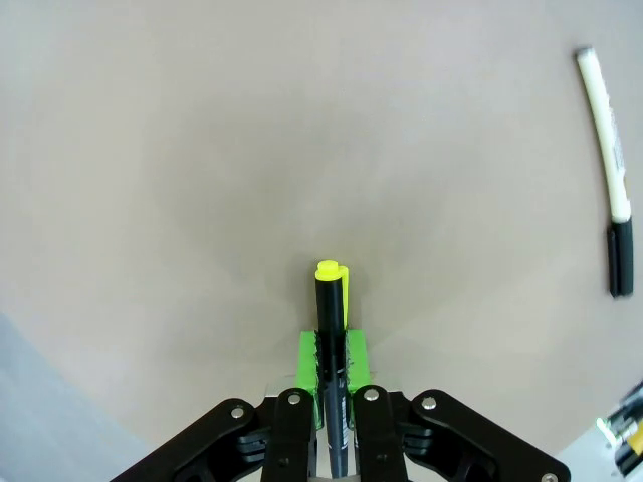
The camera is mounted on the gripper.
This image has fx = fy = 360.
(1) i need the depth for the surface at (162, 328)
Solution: 163 millimeters
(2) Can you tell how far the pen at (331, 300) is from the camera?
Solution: 139 millimeters
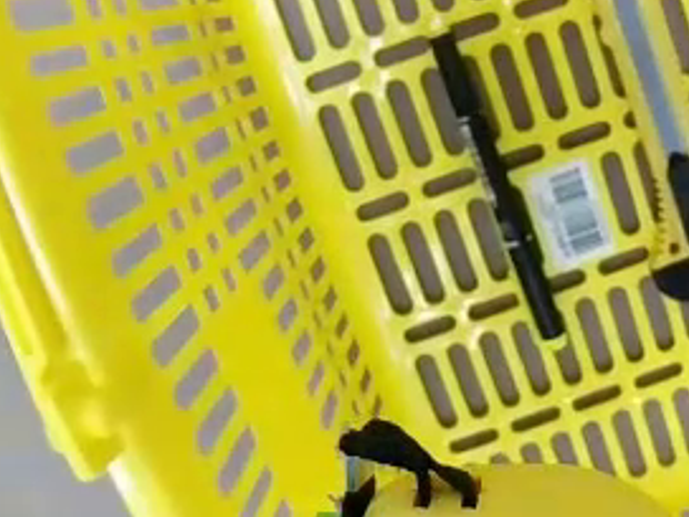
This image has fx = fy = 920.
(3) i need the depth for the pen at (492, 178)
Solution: 338 millimeters
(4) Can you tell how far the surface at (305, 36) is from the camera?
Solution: 348 millimeters
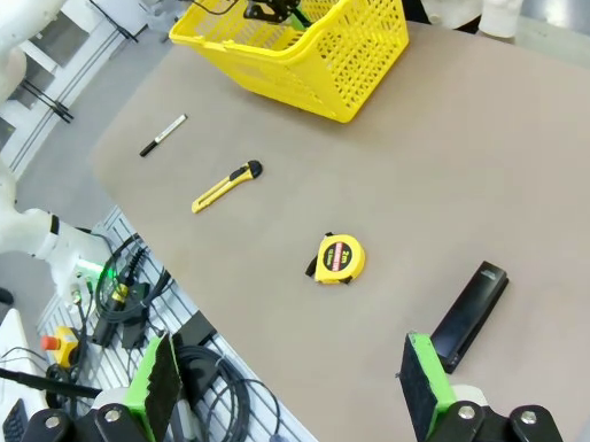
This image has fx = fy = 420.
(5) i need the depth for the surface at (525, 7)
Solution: 1646 millimeters
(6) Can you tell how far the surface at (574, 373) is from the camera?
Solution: 331 millimeters
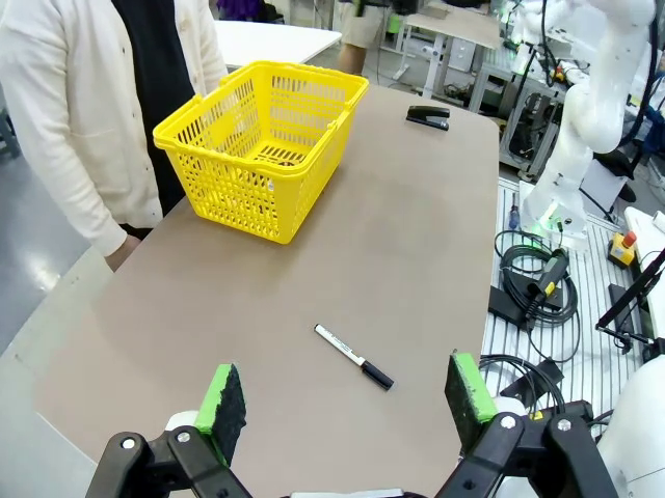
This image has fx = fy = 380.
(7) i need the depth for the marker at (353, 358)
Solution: 505 millimeters
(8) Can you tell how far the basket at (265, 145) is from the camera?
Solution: 818 millimeters
